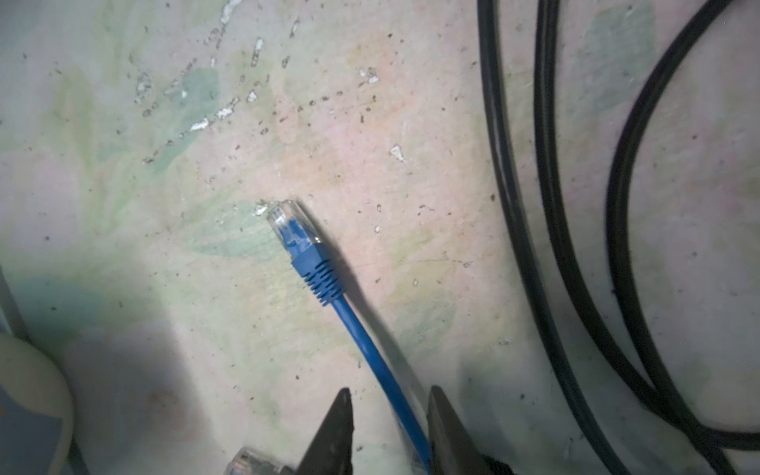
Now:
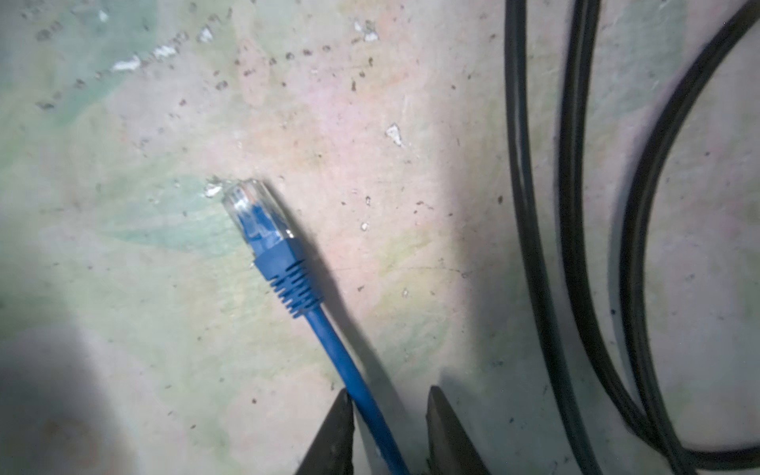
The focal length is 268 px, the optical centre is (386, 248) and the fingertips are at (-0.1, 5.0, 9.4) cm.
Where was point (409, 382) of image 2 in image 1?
[424, 361]
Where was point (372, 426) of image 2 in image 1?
[393, 402]
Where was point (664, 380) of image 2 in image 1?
[677, 358]
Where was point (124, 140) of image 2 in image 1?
[199, 179]
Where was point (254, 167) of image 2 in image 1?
[289, 189]
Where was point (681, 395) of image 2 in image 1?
[699, 373]
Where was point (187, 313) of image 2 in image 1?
[244, 306]
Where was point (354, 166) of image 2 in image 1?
[366, 181]
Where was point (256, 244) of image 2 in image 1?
[293, 250]
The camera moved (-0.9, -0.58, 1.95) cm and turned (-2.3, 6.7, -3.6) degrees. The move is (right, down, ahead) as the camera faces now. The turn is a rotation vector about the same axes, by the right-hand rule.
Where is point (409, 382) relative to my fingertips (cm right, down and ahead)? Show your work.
In image 1: (424, 361)
Lens distortion: small
With the camera's turn undone = (424, 361) rotated by (2.3, -6.7, 3.6) degrees = (385, 349)
Shift in y = 349 - 382 = -33 px
Pixels from centre = 349 - 248 = 101 px
Depth = (focal length * move down - pixels from centre * move ahead) / shift = (268 * (-0.58) - 101 * 1.95) / (-33) = (-155.44 - 196.95) / (-33) = -352.39 / (-33) = 10.7 cm
Right of the camera ~ 0.9 cm
Down from the camera ~ 5.0 cm
From the fingertips = (right, down, depth) - fingertips = (0.9, 5.0, 10.7) - (-0.1, 5.0, 9.4) = (1.0, 0.0, 1.3) cm
Is that point where the fingertips would close? maybe
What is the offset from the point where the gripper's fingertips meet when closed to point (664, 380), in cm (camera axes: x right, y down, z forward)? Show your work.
In image 1: (677, 358)
Lens distortion: small
With the camera's turn undone = (677, 358) rotated by (2.3, -6.7, 3.6) degrees = (607, 350)
Shift in x = 607 - 664 = -57 px
Pixels from centre = 607 - 386 = 221 px
Depth = (focal length * move right - pixels from centre * move ahead) / shift = (268 * (-0.9) - 221 * 1.95) / (-57) = (-241.2 - 430.95) / (-57) = -672.15 / (-57) = 11.8 cm
Right of the camera ~ 12.3 cm
Down from the camera ~ 5.4 cm
From the fingertips = (right, down, depth) - fingertips = (12.3, 5.4, 11.8) - (-0.1, 5.0, 9.4) = (12.4, 0.4, 2.4) cm
Is that point where the fingertips would close? no
